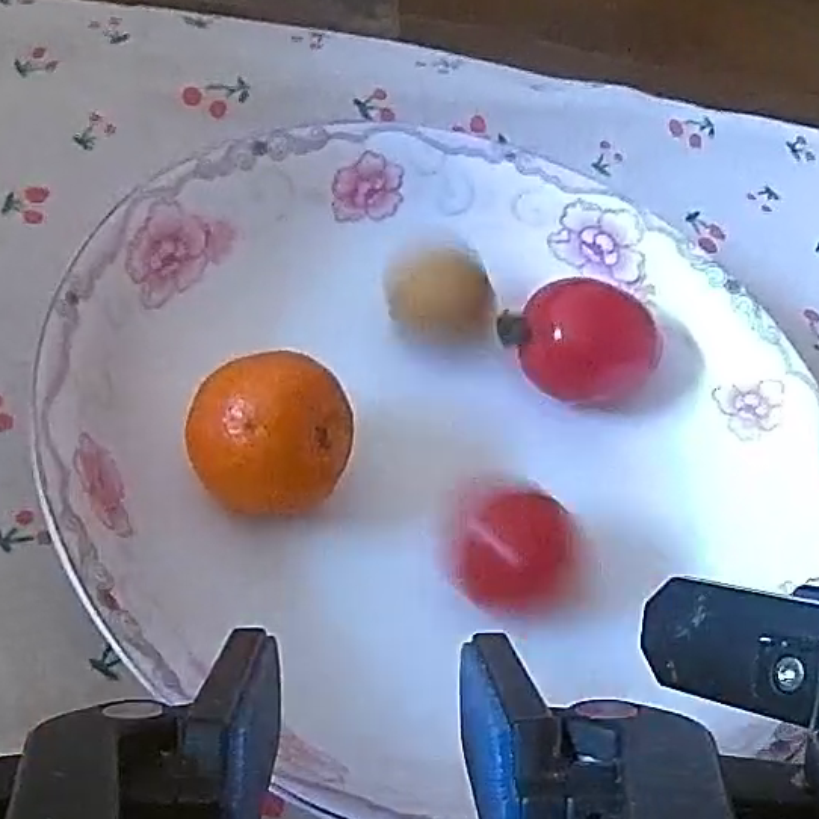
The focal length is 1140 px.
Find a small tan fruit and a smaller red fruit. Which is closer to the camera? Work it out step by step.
Small tan fruit: at (440, 289), depth ≈ 27.5 cm
Smaller red fruit: at (516, 546), depth ≈ 23.6 cm
Comparison: 23.6 < 27.5
Closer: smaller red fruit
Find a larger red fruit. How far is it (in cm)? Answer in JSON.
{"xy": [588, 342], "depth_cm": 26.4}
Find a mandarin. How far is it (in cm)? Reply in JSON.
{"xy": [266, 432], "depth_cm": 22.1}
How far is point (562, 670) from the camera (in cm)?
23.6
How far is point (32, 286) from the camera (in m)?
0.268
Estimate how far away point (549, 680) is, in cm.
23.4
